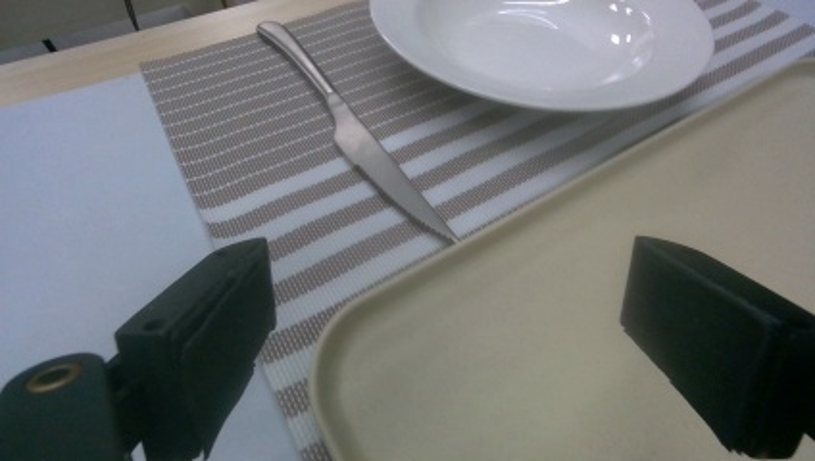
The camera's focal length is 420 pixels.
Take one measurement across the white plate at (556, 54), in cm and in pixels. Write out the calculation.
True size ≈ 17.6 cm
Edges: (400, 55), (710, 55)
Apparent size = 710 − 400 = 310 px
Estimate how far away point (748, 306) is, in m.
0.065
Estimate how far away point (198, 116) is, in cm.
24.7
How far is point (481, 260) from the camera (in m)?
0.185
